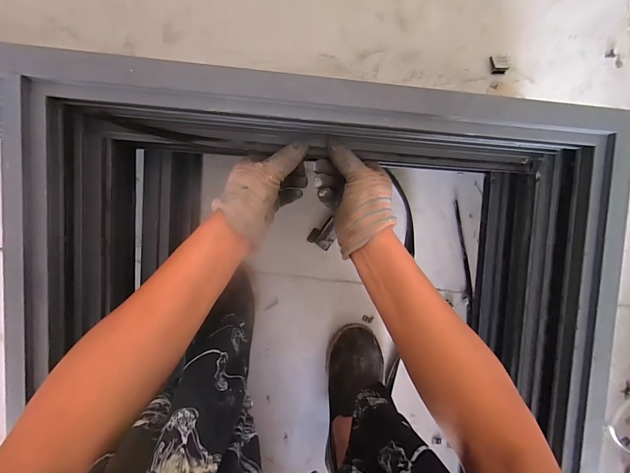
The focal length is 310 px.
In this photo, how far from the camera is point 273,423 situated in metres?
0.544

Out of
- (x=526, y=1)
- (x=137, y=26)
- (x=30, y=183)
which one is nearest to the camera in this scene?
(x=30, y=183)

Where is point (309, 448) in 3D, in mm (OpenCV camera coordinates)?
(-10, 379, 558)

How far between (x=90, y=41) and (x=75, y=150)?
270mm

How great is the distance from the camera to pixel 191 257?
0.935 feet

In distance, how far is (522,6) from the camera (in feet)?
1.821

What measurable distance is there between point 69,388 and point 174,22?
1.648ft

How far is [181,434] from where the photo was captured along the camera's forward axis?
18.4cm

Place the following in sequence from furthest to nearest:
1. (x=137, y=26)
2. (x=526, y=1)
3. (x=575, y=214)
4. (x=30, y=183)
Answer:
(x=526, y=1) > (x=137, y=26) > (x=575, y=214) > (x=30, y=183)

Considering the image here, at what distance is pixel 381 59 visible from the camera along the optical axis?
1.725 ft

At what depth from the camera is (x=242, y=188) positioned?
1.031 ft

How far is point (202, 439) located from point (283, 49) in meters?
0.515

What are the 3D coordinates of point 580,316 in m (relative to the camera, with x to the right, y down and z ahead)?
(0.299, 0.091, 0.352)

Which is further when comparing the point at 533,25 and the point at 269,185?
the point at 533,25

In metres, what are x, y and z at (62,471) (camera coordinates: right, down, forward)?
(-0.153, 0.143, 0.190)

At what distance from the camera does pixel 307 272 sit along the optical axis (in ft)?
1.741

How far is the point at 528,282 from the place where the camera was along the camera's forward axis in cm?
41.4

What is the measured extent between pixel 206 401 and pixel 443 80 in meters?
0.578

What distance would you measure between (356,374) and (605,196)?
403 mm

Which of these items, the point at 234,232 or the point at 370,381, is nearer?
the point at 234,232

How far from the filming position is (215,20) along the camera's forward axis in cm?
47.6

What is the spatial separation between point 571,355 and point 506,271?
0.129 m

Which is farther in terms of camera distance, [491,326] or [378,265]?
[491,326]
